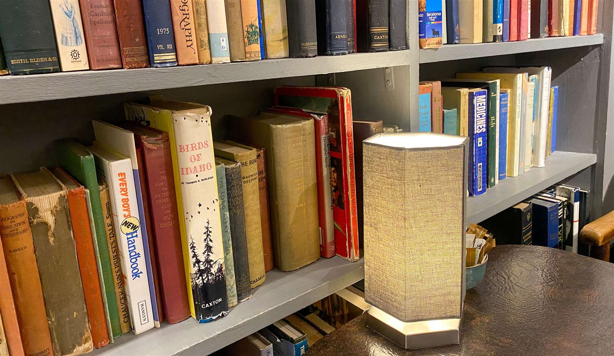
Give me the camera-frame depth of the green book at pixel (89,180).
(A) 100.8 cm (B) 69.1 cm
(B)
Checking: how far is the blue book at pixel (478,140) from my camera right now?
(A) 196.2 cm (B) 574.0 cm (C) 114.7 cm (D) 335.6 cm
(C)
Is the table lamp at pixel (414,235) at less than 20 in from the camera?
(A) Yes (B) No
(B)
